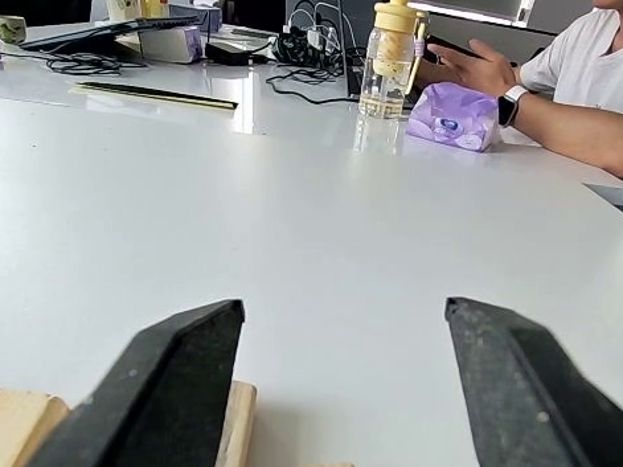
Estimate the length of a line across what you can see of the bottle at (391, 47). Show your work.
True size ≈ 7.2 cm
Endpoints: (367, 44), (413, 51)
Size in the image = sqrt((413 - 367)^2 + (51 - 44)^2) = 47 px
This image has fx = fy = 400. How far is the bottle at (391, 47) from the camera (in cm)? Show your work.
Distance from the camera = focal length * true size / size in the image = 400 * 7.2 / 47 = 61.3 cm
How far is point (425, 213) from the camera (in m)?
0.349
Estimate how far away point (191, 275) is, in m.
0.226
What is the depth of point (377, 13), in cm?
60.0
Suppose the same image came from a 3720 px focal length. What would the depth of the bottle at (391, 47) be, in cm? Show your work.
Distance from the camera = focal length * true size / size in the image = 3720 * 7.2 / 47 = 569.9 cm
